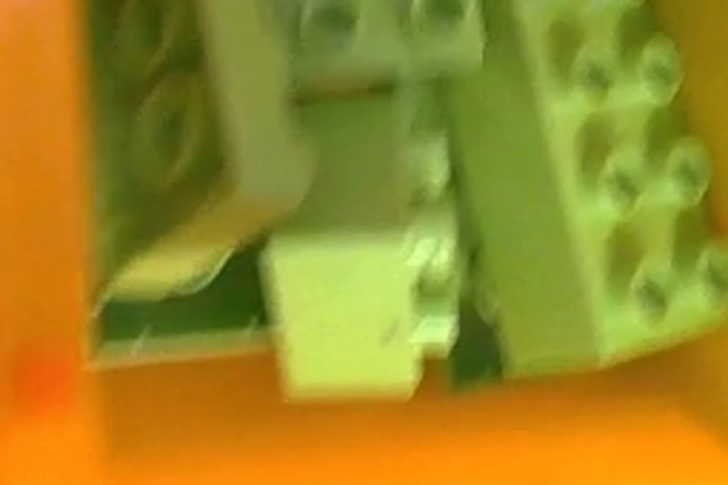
> Is a small leftward camera yaw a good way to centre the light green lego at (606, 266)?
Options: no | yes
no
> Which of the light green lego at (606, 266) or the light green brick at (364, 266) would a right-to-left scan of the image pass over second?
Options: the light green brick | the light green lego
the light green brick
